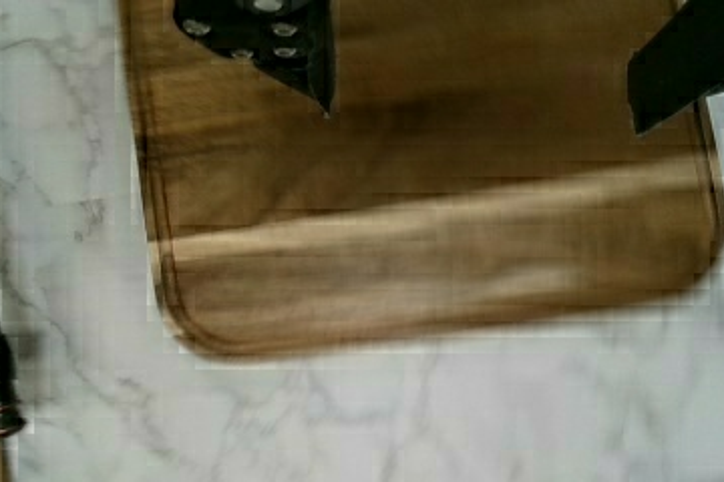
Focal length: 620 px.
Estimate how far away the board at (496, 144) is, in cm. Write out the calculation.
Physical span ≈ 38.9 cm
Edge pixels: (140, 184), (708, 121)
Span in pixels = √((708 − 140)² + (184 − 121)²) = 571 px
Distance from the camera = focal length × physical span / span in pixels = 620 × 38.9 / 571 = 42.2 cm
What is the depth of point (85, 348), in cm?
42.5
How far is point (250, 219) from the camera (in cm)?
41.9
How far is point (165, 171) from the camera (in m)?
0.422
